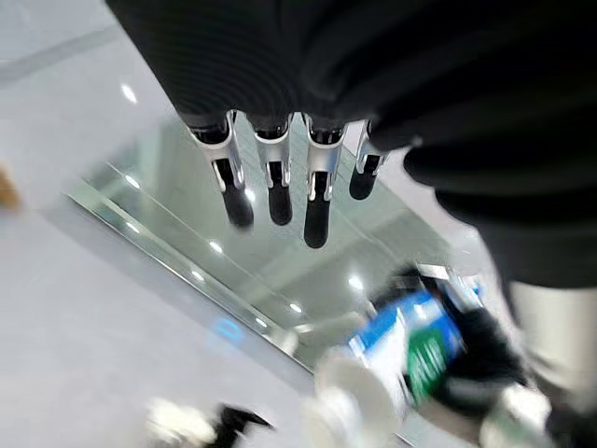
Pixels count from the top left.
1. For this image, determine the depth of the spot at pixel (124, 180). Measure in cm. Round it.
47 cm, roughly.
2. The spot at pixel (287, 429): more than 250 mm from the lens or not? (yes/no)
yes
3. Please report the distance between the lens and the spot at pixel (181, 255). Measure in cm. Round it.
Somewhere near 48 cm.
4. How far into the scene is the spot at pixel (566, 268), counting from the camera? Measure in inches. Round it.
Estimated at 3 in.
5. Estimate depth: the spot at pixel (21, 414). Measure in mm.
Around 314 mm.
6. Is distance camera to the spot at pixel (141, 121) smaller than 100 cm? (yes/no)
yes
